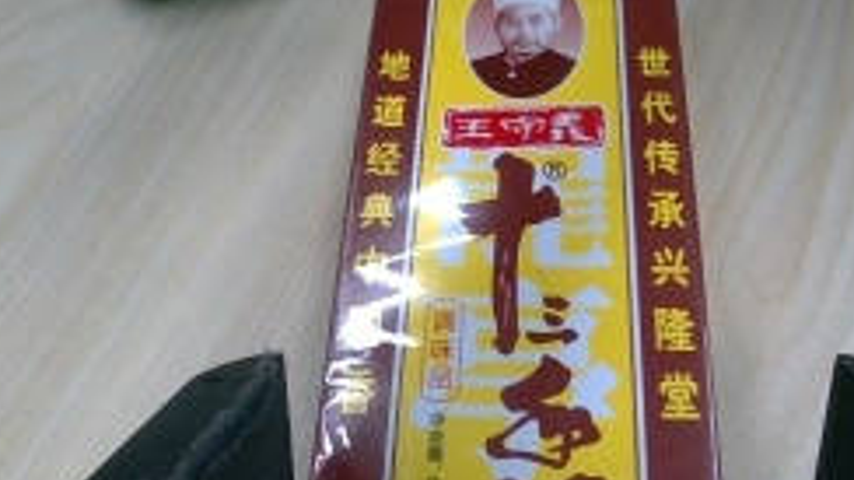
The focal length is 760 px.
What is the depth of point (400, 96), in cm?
13.6
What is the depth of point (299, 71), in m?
0.173
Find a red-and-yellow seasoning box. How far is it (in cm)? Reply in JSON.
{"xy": [519, 432], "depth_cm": 10.9}
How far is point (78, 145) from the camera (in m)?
0.167
